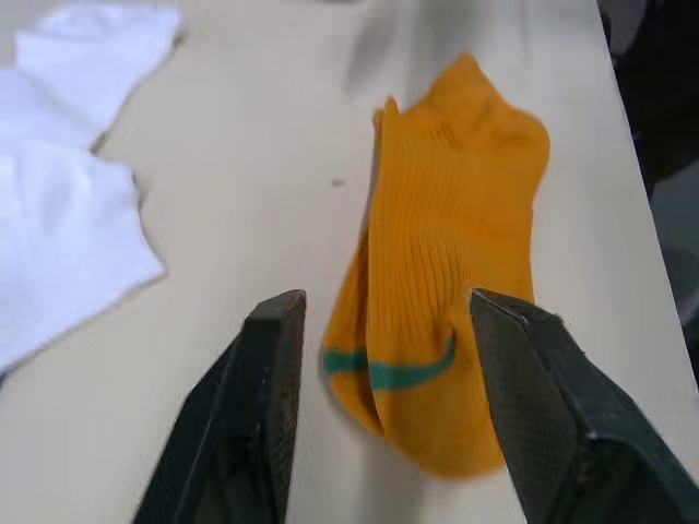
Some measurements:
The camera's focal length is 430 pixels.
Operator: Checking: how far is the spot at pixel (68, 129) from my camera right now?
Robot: 23.0 cm
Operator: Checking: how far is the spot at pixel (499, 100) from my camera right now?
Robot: 24.6 cm
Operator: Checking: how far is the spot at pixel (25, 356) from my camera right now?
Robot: 15.6 cm
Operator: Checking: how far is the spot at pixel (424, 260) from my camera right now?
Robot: 16.8 cm
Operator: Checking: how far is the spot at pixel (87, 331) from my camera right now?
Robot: 16.4 cm
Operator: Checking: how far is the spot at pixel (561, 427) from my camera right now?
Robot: 6.1 cm
